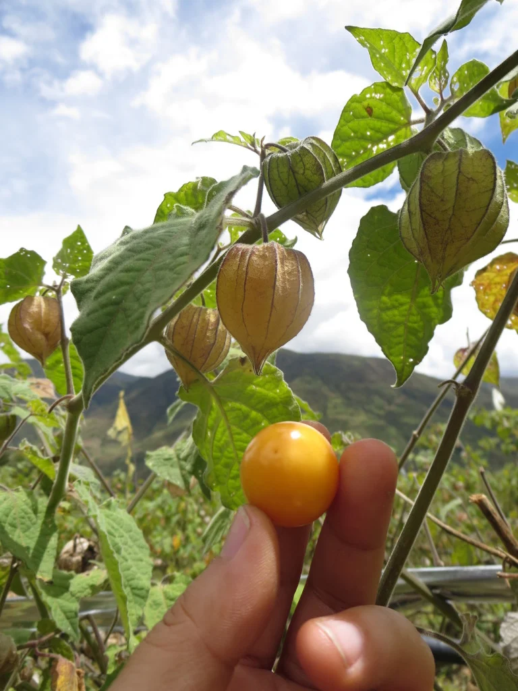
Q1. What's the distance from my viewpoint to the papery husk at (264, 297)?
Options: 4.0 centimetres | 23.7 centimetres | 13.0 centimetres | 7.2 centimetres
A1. 23.7 centimetres

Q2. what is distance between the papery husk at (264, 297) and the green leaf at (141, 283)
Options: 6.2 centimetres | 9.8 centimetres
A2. 6.2 centimetres

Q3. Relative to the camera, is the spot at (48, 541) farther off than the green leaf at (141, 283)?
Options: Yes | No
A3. Yes

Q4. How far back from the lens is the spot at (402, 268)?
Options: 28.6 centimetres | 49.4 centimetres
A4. 28.6 centimetres

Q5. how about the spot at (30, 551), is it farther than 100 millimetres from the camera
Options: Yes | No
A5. Yes

